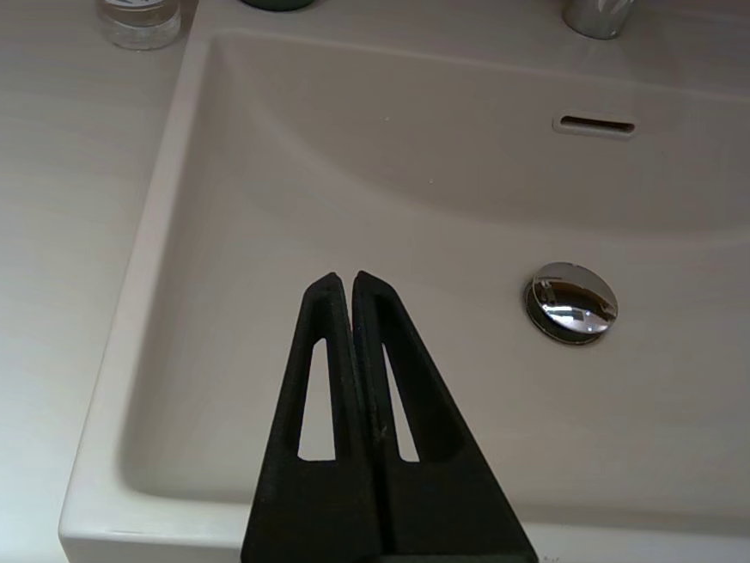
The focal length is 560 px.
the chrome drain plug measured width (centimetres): 6.6
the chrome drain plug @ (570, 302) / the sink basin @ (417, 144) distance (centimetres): 16.9
